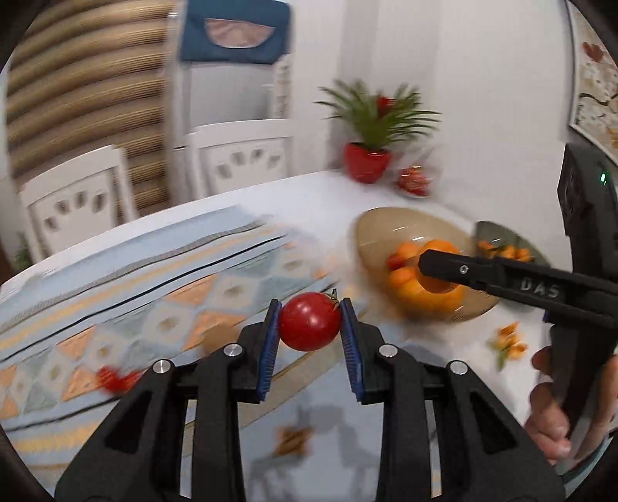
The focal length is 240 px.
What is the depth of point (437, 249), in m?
0.17
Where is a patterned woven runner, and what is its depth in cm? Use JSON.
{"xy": [128, 294], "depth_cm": 26.2}
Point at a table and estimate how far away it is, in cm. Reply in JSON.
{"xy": [240, 201], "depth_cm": 54.2}
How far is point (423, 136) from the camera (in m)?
0.66
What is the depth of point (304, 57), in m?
0.66
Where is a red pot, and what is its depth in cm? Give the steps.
Position in the image: (367, 164)
Edges: (342, 158), (386, 170)
Span in pixels = √((386 - 342)² + (170 - 158)²) = 46 px
Physical span ≈ 14.3 cm
Distance = focal length · physical span / span in pixels = 240 · 14.3 / 46 = 74.6 cm
